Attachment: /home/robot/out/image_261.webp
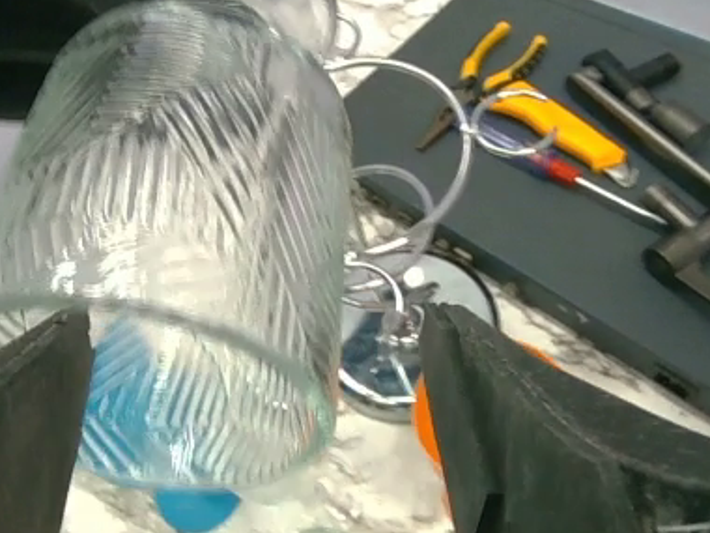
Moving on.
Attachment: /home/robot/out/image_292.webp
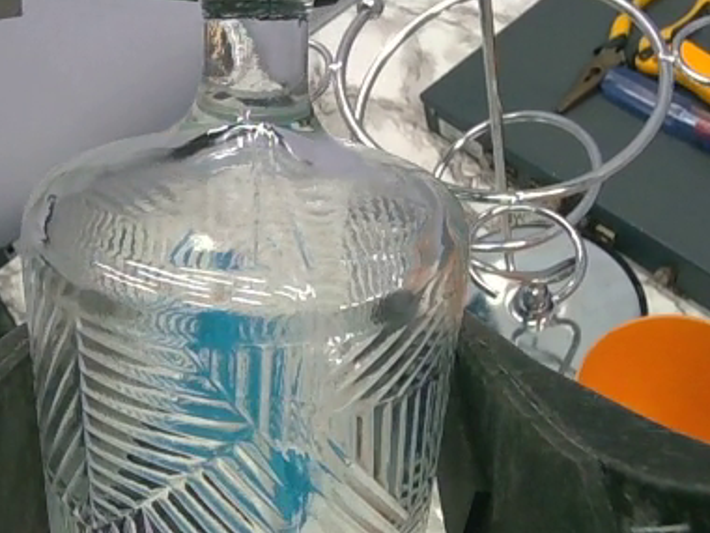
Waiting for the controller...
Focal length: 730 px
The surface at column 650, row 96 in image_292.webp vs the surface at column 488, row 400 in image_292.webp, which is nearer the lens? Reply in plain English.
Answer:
Between the surface at column 650, row 96 in image_292.webp and the surface at column 488, row 400 in image_292.webp, the one closer to the camera is the surface at column 488, row 400 in image_292.webp.
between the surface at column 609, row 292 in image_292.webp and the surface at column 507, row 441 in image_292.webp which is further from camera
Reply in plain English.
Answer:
Checking the surface at column 609, row 292 in image_292.webp against the surface at column 507, row 441 in image_292.webp, the farther from the camera turns out to be the surface at column 609, row 292 in image_292.webp.
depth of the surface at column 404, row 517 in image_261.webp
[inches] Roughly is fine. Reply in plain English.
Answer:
The depth of the surface at column 404, row 517 in image_261.webp is 21 inches.
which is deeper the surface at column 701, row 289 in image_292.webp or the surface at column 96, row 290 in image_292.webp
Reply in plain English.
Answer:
Of the surface at column 701, row 289 in image_292.webp and the surface at column 96, row 290 in image_292.webp, the more distant from the viewpoint is the surface at column 701, row 289 in image_292.webp.
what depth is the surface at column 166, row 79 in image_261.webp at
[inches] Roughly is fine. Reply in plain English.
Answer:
As far as I can tell, the surface at column 166, row 79 in image_261.webp is 5 inches from the camera.
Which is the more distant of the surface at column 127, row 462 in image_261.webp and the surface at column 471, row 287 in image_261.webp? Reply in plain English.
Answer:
Between the surface at column 127, row 462 in image_261.webp and the surface at column 471, row 287 in image_261.webp, the more distant from the lens is the surface at column 471, row 287 in image_261.webp.
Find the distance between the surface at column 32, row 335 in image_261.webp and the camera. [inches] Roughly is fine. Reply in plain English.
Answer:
The range from the camera to the surface at column 32, row 335 in image_261.webp is 5 inches.
